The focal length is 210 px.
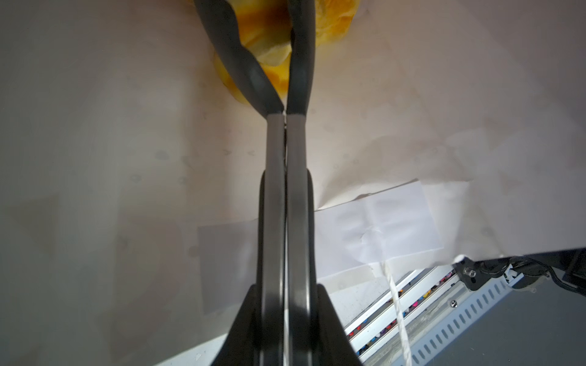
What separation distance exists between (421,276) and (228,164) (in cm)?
29.3

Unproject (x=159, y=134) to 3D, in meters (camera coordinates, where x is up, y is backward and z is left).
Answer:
(0.044, -0.211, 0.131)

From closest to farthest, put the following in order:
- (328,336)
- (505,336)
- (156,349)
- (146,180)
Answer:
1. (328,336)
2. (146,180)
3. (156,349)
4. (505,336)

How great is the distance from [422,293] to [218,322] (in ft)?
0.91

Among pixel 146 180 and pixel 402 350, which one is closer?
pixel 146 180

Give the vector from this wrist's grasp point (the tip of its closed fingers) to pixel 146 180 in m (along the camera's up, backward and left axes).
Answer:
(0.051, -0.121, 0.147)

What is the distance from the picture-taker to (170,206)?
0.731 feet

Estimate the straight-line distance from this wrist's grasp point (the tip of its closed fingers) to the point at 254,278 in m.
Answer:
0.17

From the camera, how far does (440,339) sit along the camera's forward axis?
0.984ft

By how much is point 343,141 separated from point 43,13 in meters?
0.31

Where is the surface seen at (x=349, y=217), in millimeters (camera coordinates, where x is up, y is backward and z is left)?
(-43, -254, -77)

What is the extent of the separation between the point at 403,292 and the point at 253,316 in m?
0.29

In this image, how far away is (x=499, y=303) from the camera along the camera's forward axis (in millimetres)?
307

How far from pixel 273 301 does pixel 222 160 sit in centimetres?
18.0

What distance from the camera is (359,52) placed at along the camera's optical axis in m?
0.23

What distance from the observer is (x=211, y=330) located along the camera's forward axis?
0.25 metres

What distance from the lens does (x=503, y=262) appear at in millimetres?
282

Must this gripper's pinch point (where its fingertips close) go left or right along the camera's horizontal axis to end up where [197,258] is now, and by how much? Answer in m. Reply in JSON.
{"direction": "left", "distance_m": 0.101}

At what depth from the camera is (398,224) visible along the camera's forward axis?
0.27 meters

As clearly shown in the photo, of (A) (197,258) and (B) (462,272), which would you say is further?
(B) (462,272)

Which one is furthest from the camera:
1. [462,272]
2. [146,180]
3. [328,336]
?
[462,272]

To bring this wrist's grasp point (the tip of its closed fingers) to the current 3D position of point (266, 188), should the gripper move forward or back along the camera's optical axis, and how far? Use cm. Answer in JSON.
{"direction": "back", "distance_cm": 1.8}

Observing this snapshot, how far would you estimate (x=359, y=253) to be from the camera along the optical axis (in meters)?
0.26

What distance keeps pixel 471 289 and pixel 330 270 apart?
0.21 meters

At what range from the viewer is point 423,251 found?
0.904 feet

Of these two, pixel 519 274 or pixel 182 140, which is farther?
pixel 519 274

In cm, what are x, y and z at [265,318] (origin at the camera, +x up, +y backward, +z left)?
(-4.2, -6.6, 0.7)
